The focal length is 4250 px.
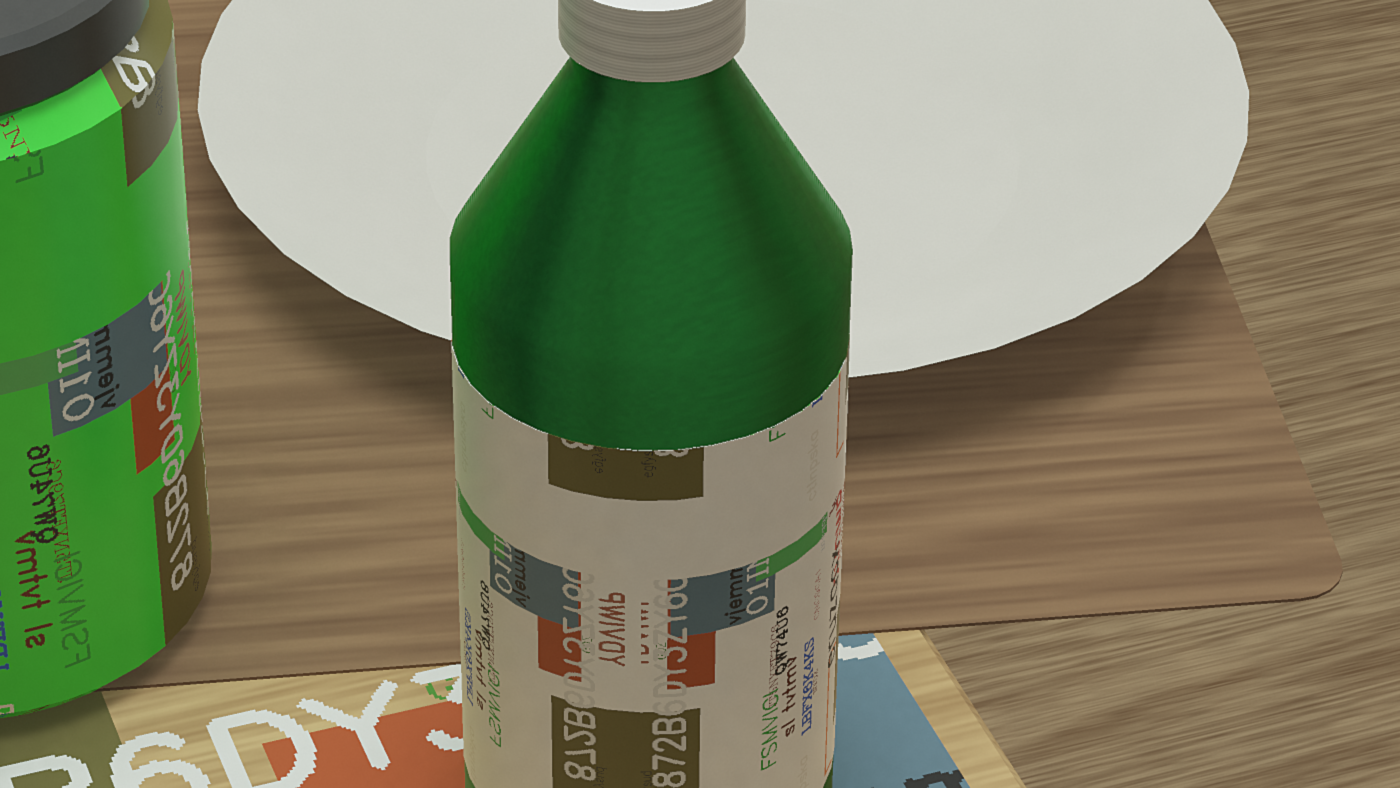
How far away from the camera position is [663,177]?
2.210ft

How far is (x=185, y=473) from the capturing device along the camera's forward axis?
791 mm

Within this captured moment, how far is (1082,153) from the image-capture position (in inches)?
36.88

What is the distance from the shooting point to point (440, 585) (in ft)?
2.710

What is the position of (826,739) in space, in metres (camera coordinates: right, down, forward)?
(0.022, 0.061, 0.753)

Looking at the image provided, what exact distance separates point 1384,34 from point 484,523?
1.632m

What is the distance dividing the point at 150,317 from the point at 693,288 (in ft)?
0.422

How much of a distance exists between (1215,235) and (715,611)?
1442 mm

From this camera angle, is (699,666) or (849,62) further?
(849,62)

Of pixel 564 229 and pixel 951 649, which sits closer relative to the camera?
pixel 564 229

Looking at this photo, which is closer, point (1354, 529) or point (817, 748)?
point (817, 748)

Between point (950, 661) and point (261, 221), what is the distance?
100.1cm

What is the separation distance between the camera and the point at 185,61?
38.60 inches

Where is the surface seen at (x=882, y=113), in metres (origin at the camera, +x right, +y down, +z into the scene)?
(0.041, -0.063, 0.958)

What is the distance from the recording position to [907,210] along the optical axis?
926mm

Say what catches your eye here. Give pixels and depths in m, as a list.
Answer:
- plate (890, 103): 0.961 m

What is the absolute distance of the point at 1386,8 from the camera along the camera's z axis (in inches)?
90.68

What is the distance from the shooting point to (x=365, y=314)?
0.899m
